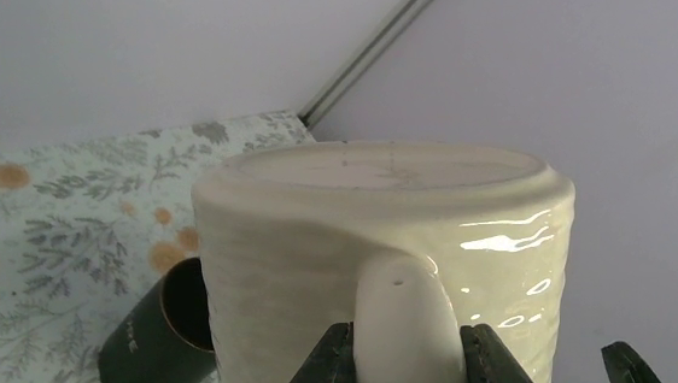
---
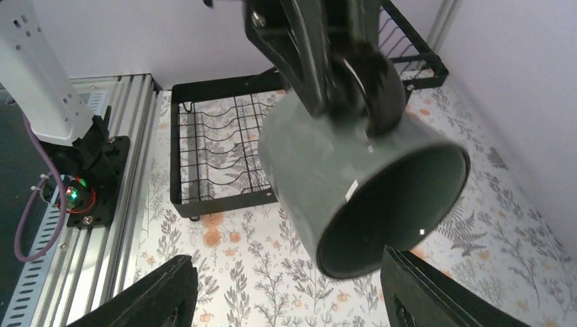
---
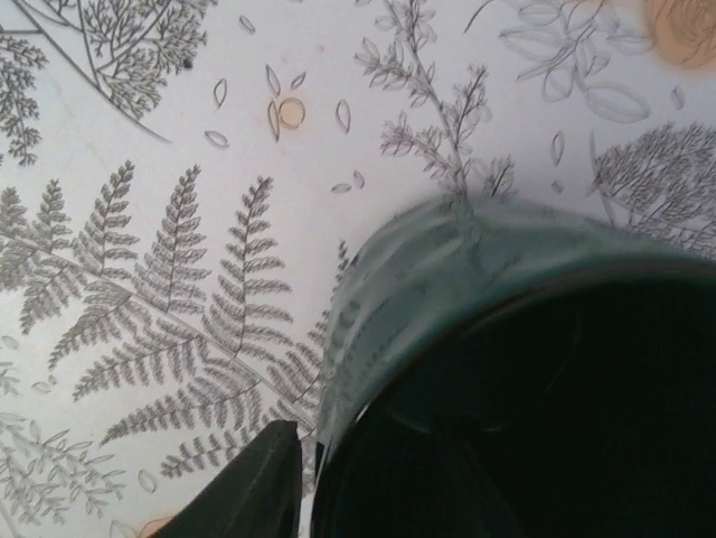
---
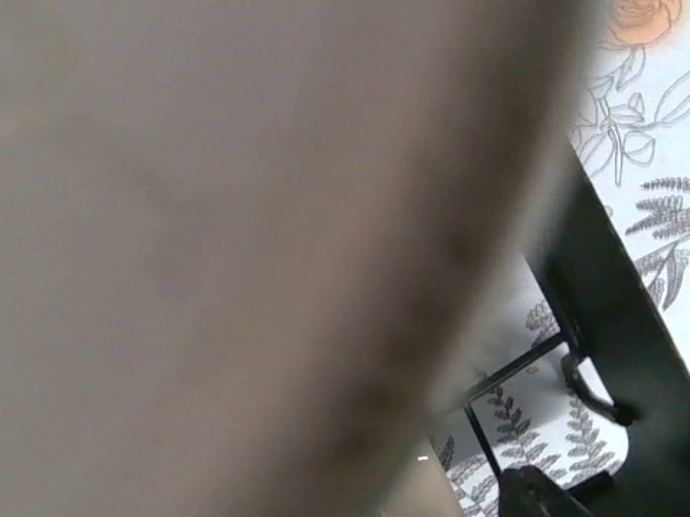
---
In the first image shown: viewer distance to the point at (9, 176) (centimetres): 51.2
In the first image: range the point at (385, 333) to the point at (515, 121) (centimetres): 74.5
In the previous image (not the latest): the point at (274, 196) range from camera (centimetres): 13.8
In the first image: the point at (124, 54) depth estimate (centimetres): 50.7
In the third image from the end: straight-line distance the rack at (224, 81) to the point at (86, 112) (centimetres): 28.1
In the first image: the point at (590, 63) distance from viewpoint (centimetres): 69.4
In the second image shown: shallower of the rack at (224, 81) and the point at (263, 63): rack at (224, 81)
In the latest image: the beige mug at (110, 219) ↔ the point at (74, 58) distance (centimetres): 4.8
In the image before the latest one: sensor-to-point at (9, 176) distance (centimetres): 13.2
